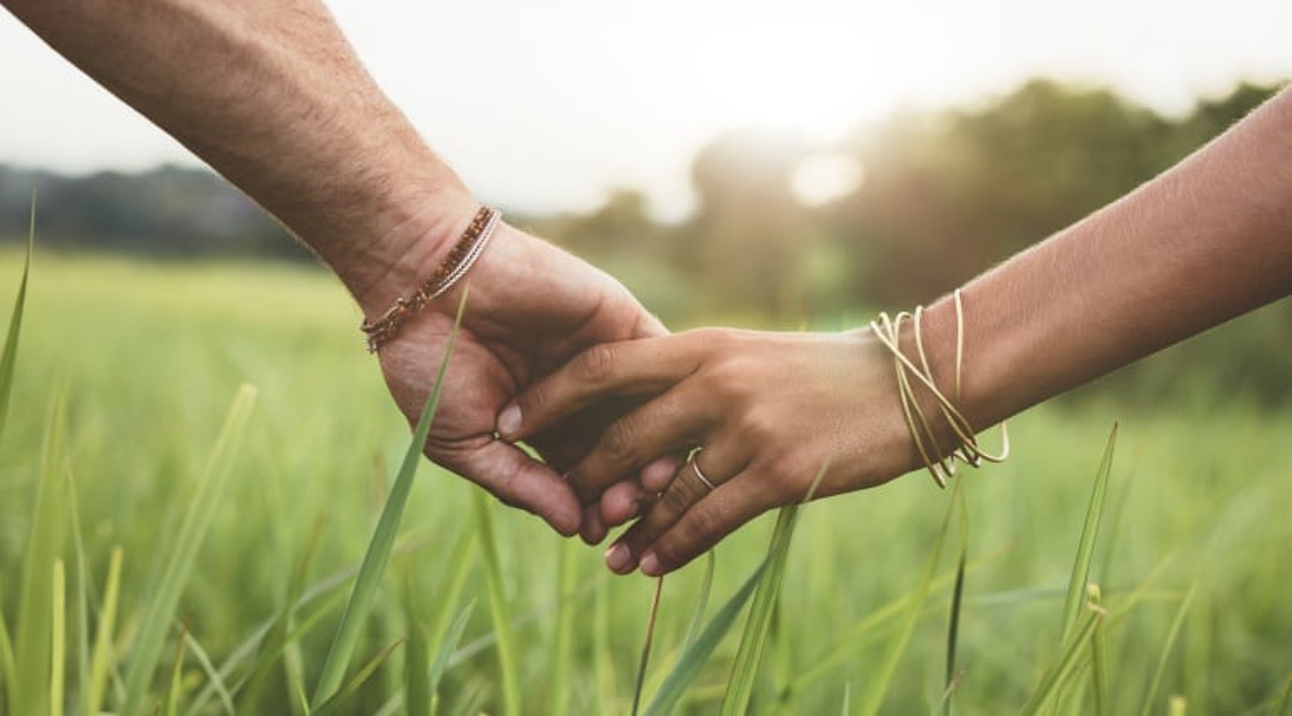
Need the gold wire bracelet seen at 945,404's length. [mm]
67
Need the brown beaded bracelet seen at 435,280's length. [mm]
79
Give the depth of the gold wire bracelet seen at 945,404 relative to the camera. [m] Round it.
0.58
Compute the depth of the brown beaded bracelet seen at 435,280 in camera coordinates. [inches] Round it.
25
